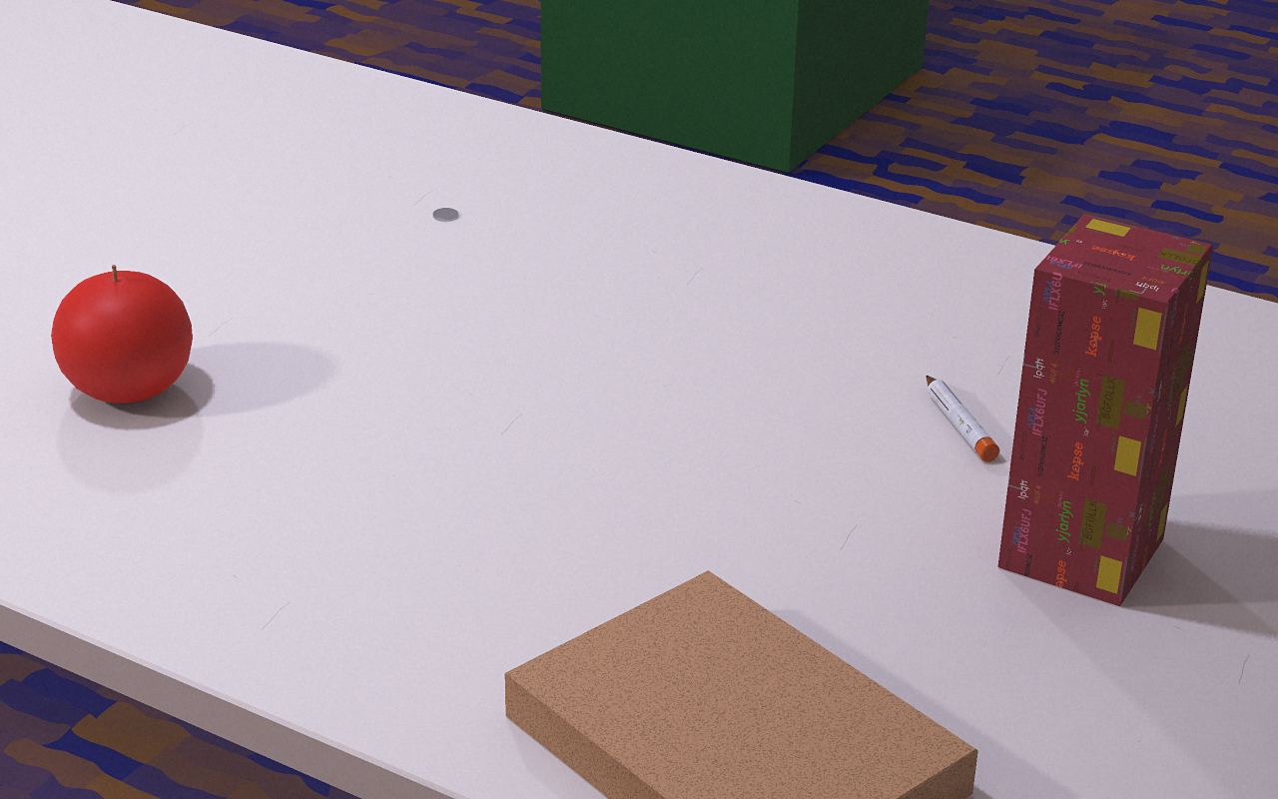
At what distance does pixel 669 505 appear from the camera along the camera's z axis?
1254 mm

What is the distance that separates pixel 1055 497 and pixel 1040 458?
24 millimetres

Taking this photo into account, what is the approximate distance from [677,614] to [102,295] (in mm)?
422

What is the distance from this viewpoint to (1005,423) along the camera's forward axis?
133.6cm

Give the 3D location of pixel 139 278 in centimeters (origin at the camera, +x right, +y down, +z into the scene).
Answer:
(-30.1, -7.3, 132.0)

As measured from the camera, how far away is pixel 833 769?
3.337ft

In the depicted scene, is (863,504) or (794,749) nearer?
(794,749)

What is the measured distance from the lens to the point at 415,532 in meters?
1.23

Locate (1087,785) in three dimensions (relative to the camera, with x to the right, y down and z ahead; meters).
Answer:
(0.216, 0.185, 1.053)

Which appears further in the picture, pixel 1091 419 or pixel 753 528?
pixel 753 528

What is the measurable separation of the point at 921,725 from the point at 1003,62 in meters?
2.65

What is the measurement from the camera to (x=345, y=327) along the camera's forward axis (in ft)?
4.68

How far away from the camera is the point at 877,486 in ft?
4.18

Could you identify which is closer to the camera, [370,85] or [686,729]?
[686,729]

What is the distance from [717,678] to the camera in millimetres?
1073

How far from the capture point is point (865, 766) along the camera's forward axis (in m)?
1.02

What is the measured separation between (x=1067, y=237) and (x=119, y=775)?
1.23 m

